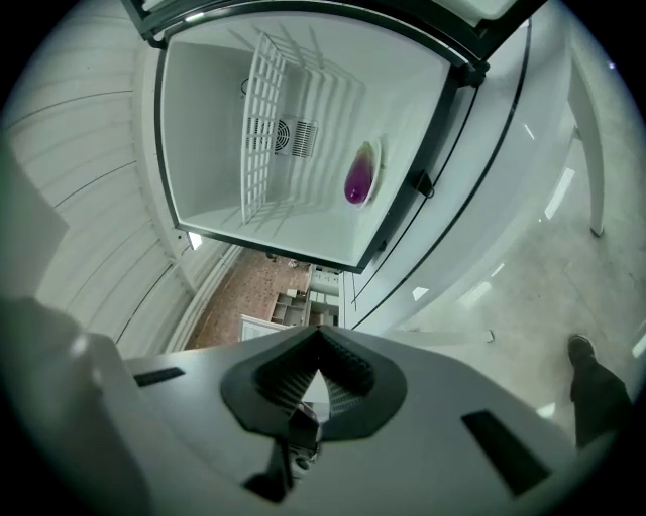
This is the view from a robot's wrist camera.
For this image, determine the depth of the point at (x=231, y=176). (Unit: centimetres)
37.9 centimeters

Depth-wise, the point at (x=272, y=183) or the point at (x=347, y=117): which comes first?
the point at (x=347, y=117)

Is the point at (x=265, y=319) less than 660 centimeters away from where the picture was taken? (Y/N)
Y

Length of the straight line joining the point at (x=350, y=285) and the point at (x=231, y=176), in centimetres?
48.7 centimeters

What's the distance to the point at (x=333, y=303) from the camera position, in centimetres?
293.1 centimeters

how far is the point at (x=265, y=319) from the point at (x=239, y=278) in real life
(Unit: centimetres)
114.1 centimeters

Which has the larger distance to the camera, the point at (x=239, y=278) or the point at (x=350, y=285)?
the point at (x=239, y=278)

